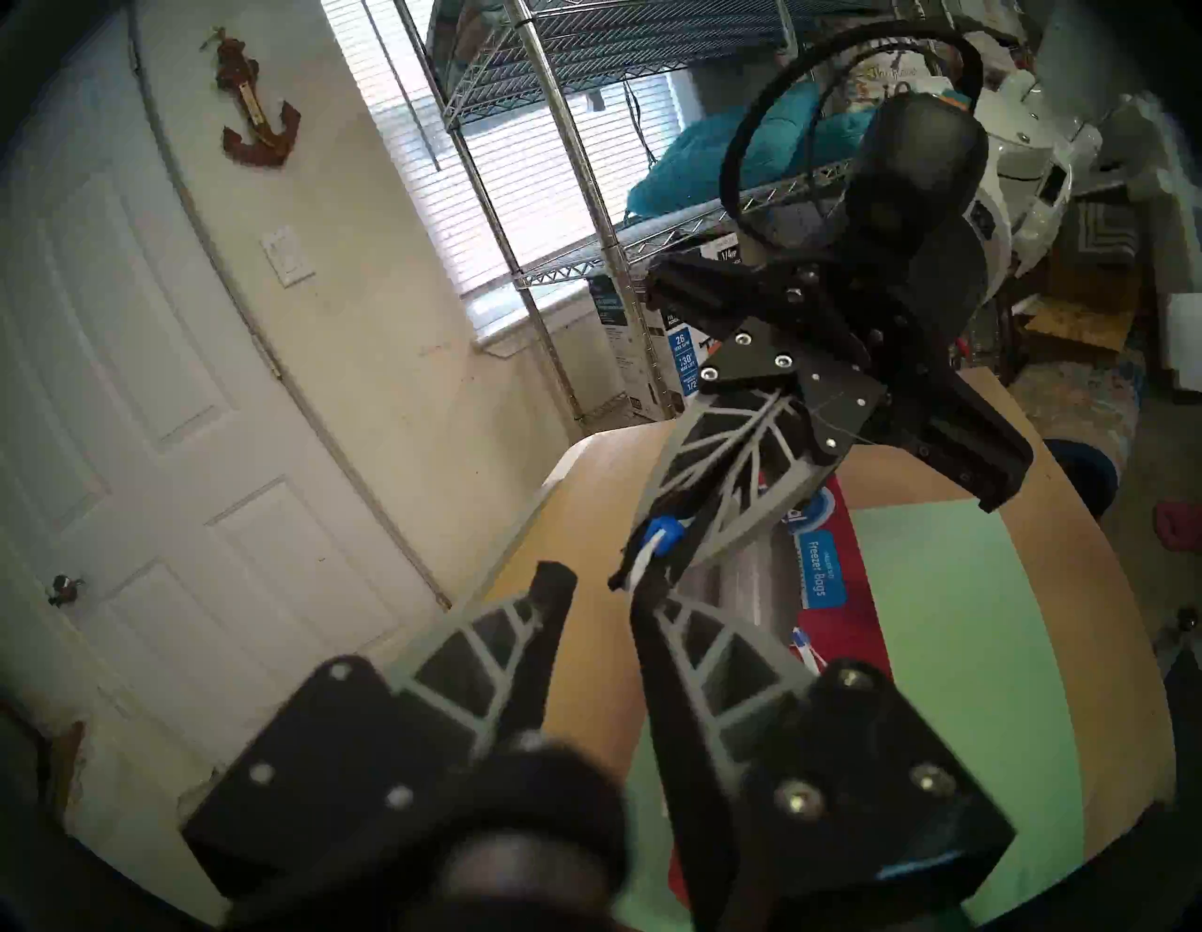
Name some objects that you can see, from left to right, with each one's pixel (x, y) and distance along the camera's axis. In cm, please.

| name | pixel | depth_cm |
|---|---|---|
| wooden anchor decoration | [237, 74] | 64.6 |
| white light switch | [282, 247] | 82.4 |
| window blind | [520, 158] | 106.8 |
| metal wire shelf | [589, 44] | 72.9 |
| metal wire shelf | [639, 243] | 65.0 |
| green paper sheet | [647, 903] | 16.7 |
| cardboard box | [681, 349] | 79.7 |
| teal blanket | [686, 175] | 97.4 |
| green paper sheet | [968, 644] | 21.3 |

